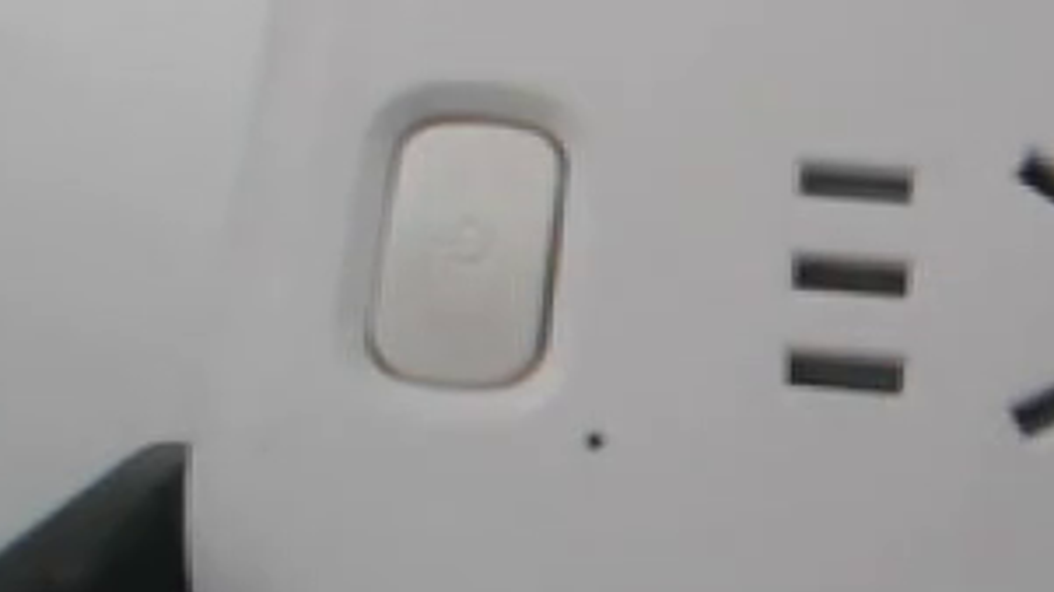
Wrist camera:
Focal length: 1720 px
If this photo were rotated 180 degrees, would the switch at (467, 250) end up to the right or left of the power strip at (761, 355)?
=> Right
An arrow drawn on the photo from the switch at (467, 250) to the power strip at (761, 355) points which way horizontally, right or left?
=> Right
